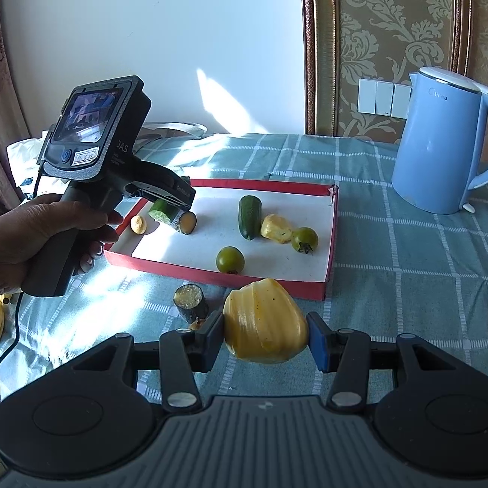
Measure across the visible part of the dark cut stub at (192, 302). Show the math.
Real size ≈ 3.3 cm
Endpoints: (178, 311), (204, 296)
Size in the image = sqrt((204 - 178)^2 + (311 - 296)^2) = 30 px
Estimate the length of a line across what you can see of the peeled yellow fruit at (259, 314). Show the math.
Real size ≈ 4.4 cm
Endpoints: (247, 284), (279, 363)
Size in the image = sqrt((279 - 247)^2 + (363 - 284)^2) = 85 px
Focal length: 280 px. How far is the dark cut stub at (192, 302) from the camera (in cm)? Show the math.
Distance = focal length * real size / size in the image = 280 * 3.3 / 30 = 30.8 cm
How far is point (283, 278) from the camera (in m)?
0.34
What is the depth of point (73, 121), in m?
0.17
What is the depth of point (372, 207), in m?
0.43
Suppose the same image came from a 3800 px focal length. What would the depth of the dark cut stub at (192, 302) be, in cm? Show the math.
Distance = focal length * real size / size in the image = 3800 * 3.3 / 30 = 418.0 cm
